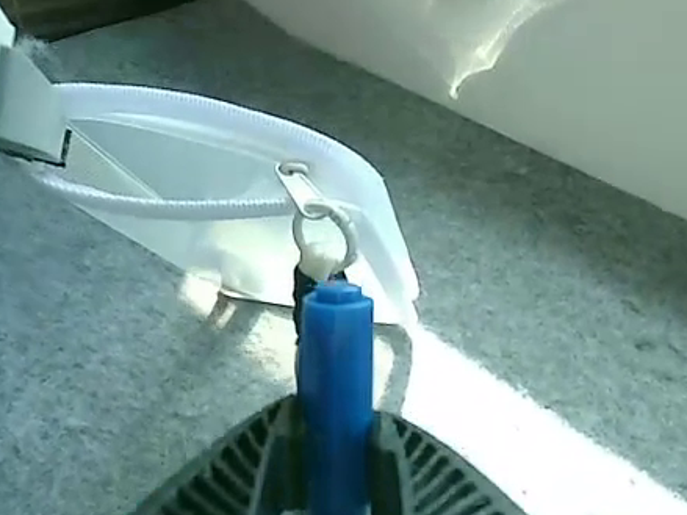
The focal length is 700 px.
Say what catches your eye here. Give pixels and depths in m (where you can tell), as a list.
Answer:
- blue marker (334, 342): 0.120 m
- white translucent pouch (212, 169)
- white wall (597, 54): 0.500 m

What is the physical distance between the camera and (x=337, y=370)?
0.396ft

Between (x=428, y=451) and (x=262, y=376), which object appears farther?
(x=262, y=376)

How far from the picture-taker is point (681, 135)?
48.2 centimetres

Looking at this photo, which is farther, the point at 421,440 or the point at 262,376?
the point at 262,376

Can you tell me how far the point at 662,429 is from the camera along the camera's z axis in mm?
363

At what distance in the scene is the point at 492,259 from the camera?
46.5 centimetres

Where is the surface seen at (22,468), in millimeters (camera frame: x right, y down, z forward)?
(-150, 99, 336)

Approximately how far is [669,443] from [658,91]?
249 millimetres

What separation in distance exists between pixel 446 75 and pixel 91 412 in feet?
1.310

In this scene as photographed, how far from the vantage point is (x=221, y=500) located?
0.326ft

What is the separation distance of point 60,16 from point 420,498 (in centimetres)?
74.3

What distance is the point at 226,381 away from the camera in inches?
14.92

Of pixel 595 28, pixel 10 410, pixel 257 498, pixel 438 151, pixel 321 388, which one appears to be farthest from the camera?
pixel 438 151

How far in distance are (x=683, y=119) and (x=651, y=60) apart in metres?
0.046

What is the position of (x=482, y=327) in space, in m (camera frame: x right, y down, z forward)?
(0.083, 0.042, 0.416)

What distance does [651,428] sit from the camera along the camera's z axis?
1.192 ft

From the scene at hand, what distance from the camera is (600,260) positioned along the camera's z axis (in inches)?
18.38
